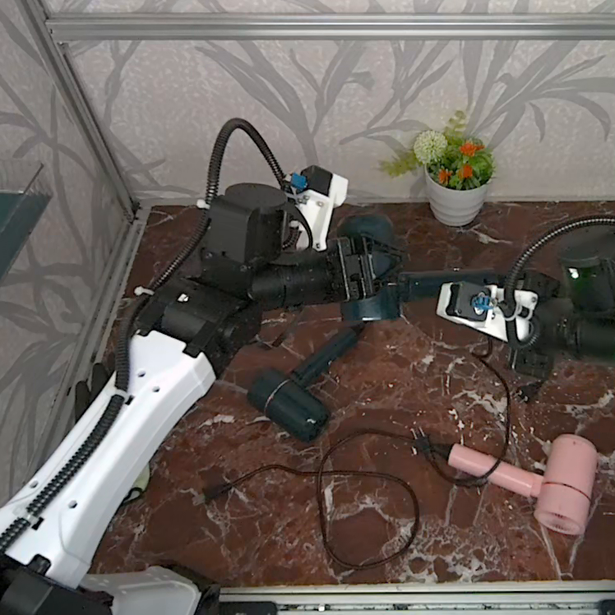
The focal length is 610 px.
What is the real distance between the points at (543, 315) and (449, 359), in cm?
46.4
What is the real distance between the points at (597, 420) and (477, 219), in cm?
44.1
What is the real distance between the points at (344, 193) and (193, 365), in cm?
25.8
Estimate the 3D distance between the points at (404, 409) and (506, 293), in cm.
48.1
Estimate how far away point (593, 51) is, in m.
1.025
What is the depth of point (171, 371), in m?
0.477
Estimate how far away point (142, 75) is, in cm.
104.3
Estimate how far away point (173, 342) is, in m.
0.491
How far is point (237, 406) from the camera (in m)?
0.950
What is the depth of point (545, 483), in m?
0.833
